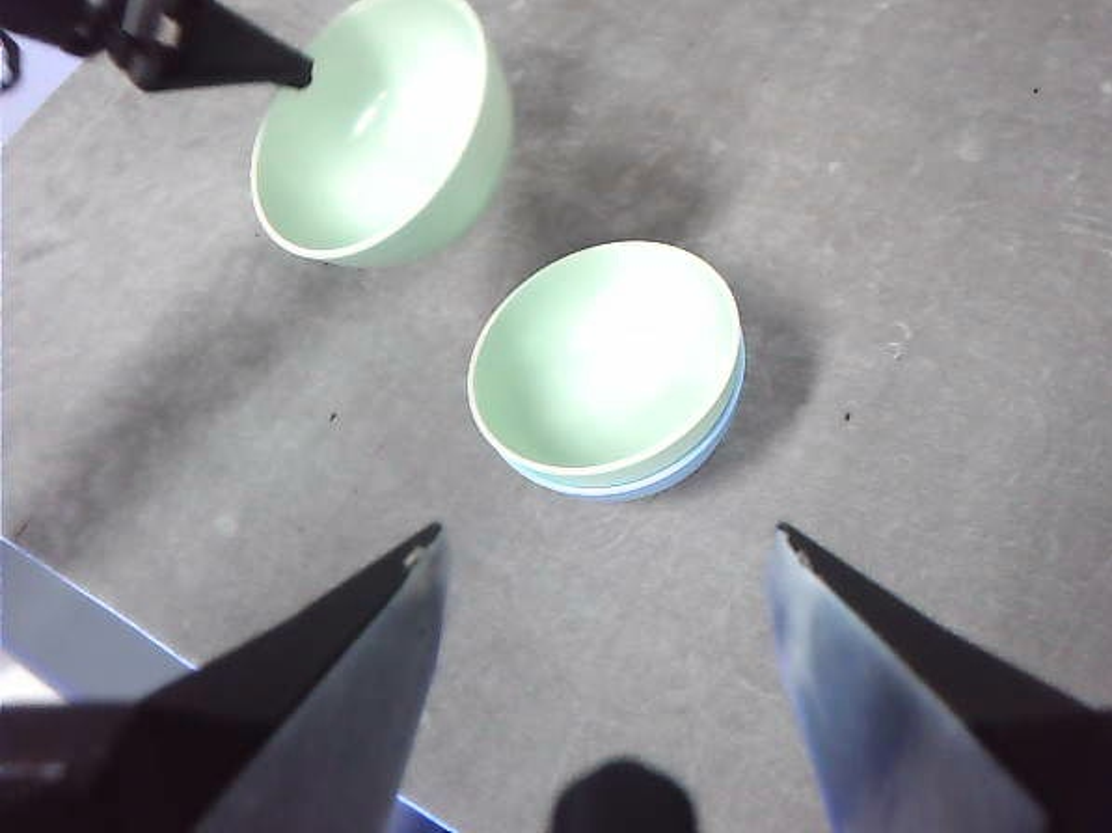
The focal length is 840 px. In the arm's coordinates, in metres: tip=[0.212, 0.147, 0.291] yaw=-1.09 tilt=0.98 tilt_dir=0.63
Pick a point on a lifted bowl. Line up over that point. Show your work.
Lifted bowl: at (380, 125)
Spot straight below the gripper: (750, 820)
Gap right in the image ≈ -0.165 m
Gap up in the image ≈ 0.331 m
Image right, in the arm's axes = (cos(yaw), sin(yaw)) = (cos(-1.09), sin(-1.09)) = (0.462, -0.887)
Image up, in the arm's axes = (-sin(yaw), cos(yaw)) = (0.887, 0.462)
Move = gap right × image right + gap up × image up = -0.165 × (0.462, -0.887) + 0.331 × (0.887, 0.462) = (0.217, 0.299) m
Target = tip + move = (0.212, 0.147) + (0.217, 0.299) = (0.429, 0.446) m
Distance to move = √(0.217² + 0.299²) = 0.369 m
Already lined up (within 0.02 m)? 0.369 ≥ 0.02, so no
